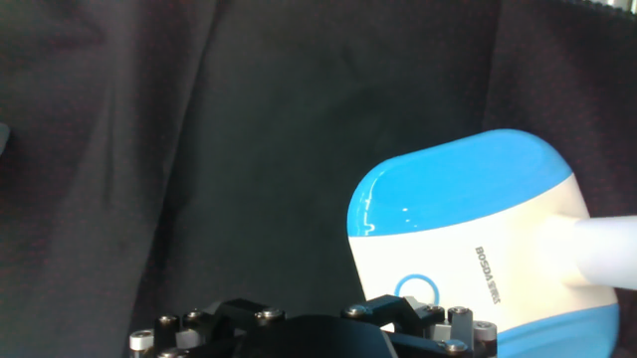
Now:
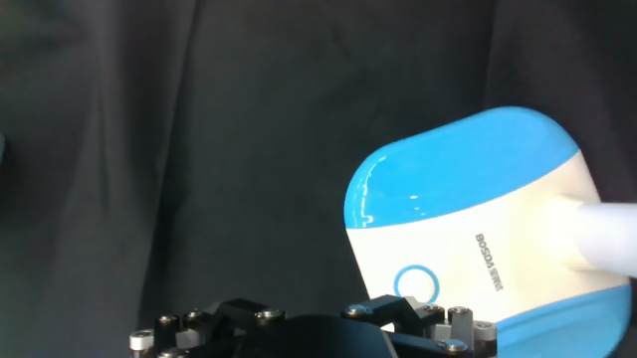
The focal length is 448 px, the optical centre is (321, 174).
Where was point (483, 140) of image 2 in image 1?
[483, 158]
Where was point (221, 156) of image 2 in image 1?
[228, 160]
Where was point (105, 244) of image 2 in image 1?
[104, 241]
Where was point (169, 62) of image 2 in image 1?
[184, 66]
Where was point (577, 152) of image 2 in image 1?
[571, 175]
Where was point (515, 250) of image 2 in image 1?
[512, 264]
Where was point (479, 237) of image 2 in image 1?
[478, 249]
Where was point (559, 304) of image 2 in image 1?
[553, 320]
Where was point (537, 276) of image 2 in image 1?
[533, 291]
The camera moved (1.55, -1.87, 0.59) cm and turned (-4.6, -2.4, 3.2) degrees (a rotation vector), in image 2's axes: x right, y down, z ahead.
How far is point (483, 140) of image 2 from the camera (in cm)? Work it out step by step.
Match in image 1: (483, 158)
Lens distortion: small
Corrected for the turn = (483, 158) rotated by (4.6, 2.4, -3.2) degrees = (504, 111)
Shift in y = 111 − 140 = -29 px
Pixels from centre = 111 − 174 = -63 px
Depth = (focal length × move down − pixels from centre × move ahead) / shift = (448 × (-1.87) − (-63) × 0.59) / (-29) = (-837.76 − (-37.17)) / (-29) = -800.59 / (-29) = 27.6 cm
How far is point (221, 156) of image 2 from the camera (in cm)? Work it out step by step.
Match in image 1: (228, 160)
Lens distortion: small
Corrected for the turn = (228, 160) rotated by (4.6, 2.4, -3.2) degrees = (245, 129)
Shift in y = 129 − 156 = -27 px
Pixels from centre = 129 − 174 = -45 px
Depth = (focal length × move down − pixels from centre × move ahead) / shift = (448 × (-1.87) − (-45) × 0.59) / (-27) = (-837.76 − (-26.55)) / (-27) = -811.21 / (-27) = 30.0 cm
